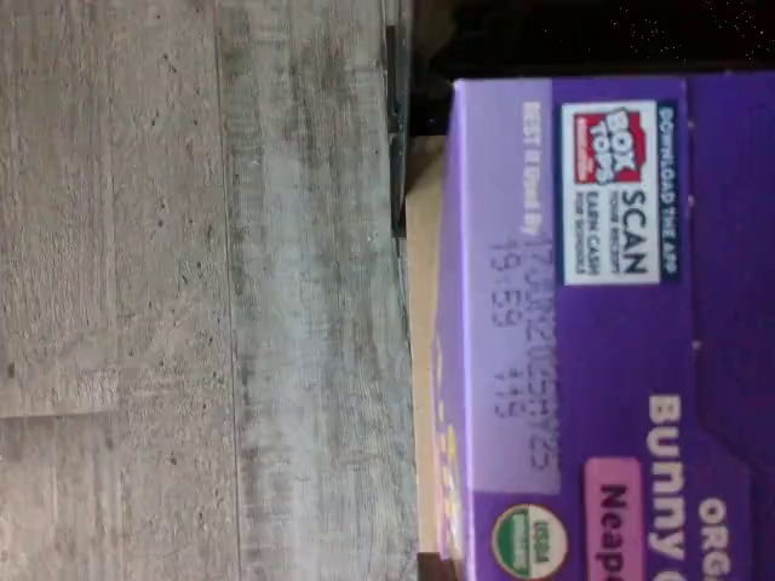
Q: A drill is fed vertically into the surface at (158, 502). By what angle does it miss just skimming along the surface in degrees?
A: 90 deg
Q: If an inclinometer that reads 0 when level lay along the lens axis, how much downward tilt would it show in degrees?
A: 86 deg
